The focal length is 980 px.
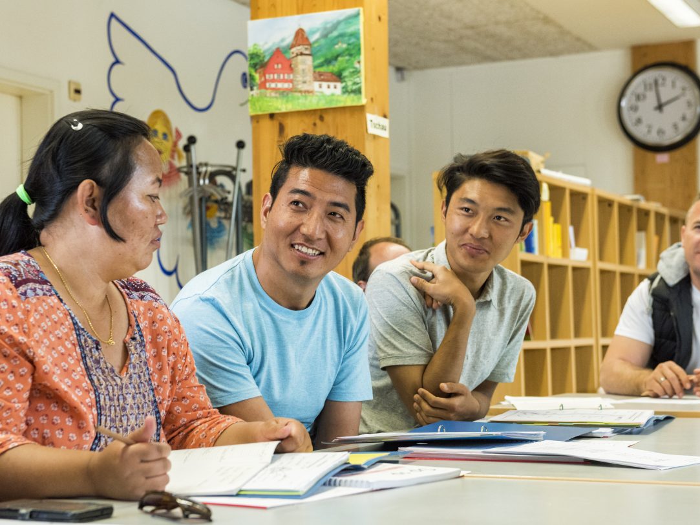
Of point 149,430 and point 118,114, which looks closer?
point 149,430

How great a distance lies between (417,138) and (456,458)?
23.2ft

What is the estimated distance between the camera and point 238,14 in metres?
6.52

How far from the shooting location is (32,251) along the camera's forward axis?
154 cm

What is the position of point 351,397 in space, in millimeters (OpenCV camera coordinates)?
(4, 301, 2191)

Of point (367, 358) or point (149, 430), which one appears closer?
point (149, 430)

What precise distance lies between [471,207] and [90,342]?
133 cm

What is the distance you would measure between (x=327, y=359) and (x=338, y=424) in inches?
6.2

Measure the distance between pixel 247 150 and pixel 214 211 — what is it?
712mm

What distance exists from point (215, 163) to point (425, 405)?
159 inches

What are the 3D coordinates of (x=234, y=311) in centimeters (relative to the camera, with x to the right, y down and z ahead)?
(-24, 10, 200)

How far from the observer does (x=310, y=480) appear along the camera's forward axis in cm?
128

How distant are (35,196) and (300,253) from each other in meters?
0.62

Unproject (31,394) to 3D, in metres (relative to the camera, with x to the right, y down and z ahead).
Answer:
(-0.46, 0.19, 1.40)

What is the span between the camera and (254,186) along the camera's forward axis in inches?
152

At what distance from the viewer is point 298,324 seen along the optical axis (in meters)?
2.09

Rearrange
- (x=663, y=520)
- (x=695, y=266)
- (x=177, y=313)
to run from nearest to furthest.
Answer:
(x=663, y=520) → (x=177, y=313) → (x=695, y=266)

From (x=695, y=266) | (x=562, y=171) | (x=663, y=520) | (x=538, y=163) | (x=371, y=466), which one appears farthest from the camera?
(x=562, y=171)

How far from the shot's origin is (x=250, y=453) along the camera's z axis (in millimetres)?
1450

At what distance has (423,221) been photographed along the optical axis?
28.1ft

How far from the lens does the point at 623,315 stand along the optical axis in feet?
11.8

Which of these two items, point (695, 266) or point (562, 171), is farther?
point (562, 171)

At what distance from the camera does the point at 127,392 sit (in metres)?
1.54
